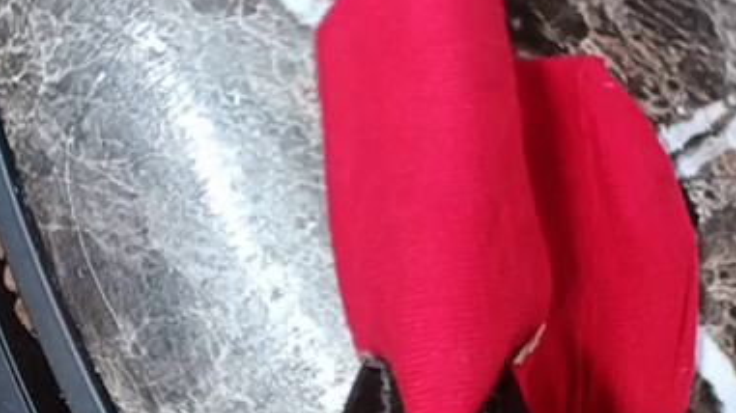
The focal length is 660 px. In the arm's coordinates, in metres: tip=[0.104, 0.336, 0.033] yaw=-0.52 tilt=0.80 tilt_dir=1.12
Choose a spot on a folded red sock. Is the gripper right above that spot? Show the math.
Folded red sock: pixel (481, 251)
Where the gripper would land: (432, 391)
Error right in the image ≈ 0.006 m
Error up in the image ≈ 0.017 m
Image right, in the arm's axes = (cos(yaw), sin(yaw)) = (cos(-0.52), sin(-0.52)) = (0.868, -0.497)
Image up, in the arm's axes = (-sin(yaw), cos(yaw)) = (0.497, 0.868)
Move = error right × image right + error up × image up = 0.006 × (0.868, -0.497) + 0.017 × (0.497, 0.868) = (0.014, 0.012) m
New position = tip + move = (0.104, 0.336) + (0.014, 0.012) = (0.118, 0.348) m
Distance to move = √(0.014² + 0.012²) = 0.018 m
Lined up (within 0.02 m)? 0.018 < 0.02, so yes
